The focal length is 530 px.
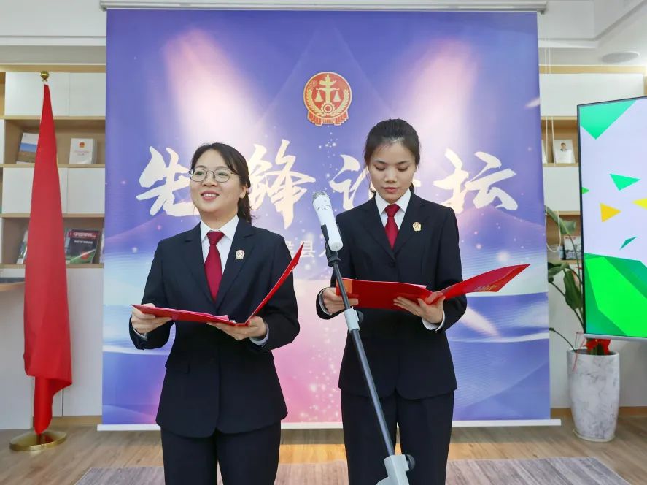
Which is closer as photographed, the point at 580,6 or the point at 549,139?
the point at 580,6

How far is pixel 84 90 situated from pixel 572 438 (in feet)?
13.0

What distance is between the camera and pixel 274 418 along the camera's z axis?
1.30m

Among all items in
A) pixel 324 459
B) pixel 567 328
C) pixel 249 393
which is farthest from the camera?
pixel 567 328

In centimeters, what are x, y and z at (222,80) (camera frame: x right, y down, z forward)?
(-58, -92, 303)

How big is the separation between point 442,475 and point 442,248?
1.96 ft

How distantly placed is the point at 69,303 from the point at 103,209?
676mm

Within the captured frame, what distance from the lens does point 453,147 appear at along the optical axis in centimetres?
306

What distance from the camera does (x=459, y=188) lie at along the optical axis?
3066mm

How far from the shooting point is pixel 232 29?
303 centimetres

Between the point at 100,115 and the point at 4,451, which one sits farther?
the point at 100,115

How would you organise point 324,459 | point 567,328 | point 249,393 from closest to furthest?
point 249,393 → point 324,459 → point 567,328

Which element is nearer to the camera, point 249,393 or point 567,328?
point 249,393

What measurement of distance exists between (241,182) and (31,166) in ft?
9.45

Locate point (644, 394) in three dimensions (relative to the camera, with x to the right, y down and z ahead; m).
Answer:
(2.24, 1.06, 3.70)

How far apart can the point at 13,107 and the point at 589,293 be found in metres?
3.86

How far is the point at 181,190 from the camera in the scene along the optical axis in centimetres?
305

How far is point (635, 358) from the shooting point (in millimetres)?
3684

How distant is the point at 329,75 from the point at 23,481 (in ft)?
8.83

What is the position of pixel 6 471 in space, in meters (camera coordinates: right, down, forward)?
(-1.69, 1.21, 2.81)

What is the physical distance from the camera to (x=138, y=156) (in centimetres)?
302

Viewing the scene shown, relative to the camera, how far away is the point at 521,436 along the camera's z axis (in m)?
3.29

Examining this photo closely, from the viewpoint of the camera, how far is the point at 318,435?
11.0ft
